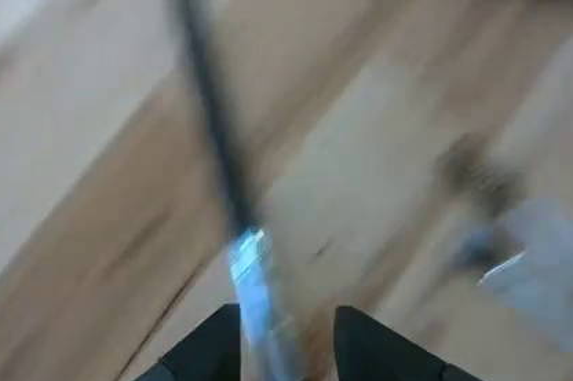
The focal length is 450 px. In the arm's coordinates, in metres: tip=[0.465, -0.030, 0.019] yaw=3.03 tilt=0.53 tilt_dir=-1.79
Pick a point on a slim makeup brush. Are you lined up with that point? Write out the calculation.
Slim makeup brush: pixel (248, 282)
Going straight down, the gripper lands at: (289, 330)
Error right in the image ≈ -0.011 m
Error up in the image ≈ 0.013 m
Image right, in the arm's axes = (cos(yaw), sin(yaw)) = (cos(3.03), sin(3.03)) = (-0.994, 0.111)
Image up, in the arm's axes = (-sin(yaw), cos(yaw)) = (-0.111, -0.994)
Move = error right × image right + error up × image up = -0.011 × (-0.994, 0.111) + 0.013 × (-0.111, -0.994) = (0.009, -0.014) m
Goal = tip + move = (0.465, -0.030) + (0.009, -0.014) = (0.474, -0.044) m
Length of the move = √(0.009² + (-0.014)²) = 0.017 m
Lined up (within 0.02 m)? 0.017 < 0.02, so yes
